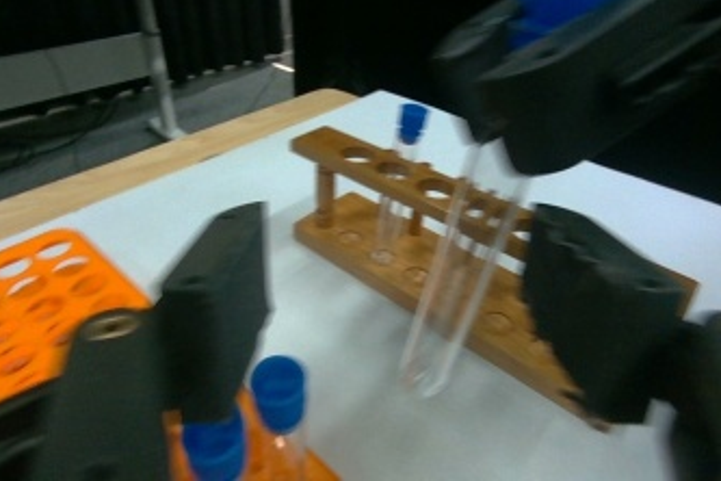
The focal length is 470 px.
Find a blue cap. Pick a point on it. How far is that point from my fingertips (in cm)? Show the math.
Where the fingertips would meet: at (393, 253), depth ≈ 11.4 cm
Blue cap: at (278, 378), depth ≈ 13.1 cm
Forward = object depth − fingertip depth = 13.1 − 11.4 = 1.7 cm
Right of the fingertips ≈ -3.1 cm
Down from the fingertips ≈ 3.6 cm
Distance = √(forward² + right² + down²) = √(1.7² + (-3.1)² + 3.6²) = 5.0 cm
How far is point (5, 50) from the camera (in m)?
1.671
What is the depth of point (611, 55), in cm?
7.9
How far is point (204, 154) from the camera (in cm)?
51.3
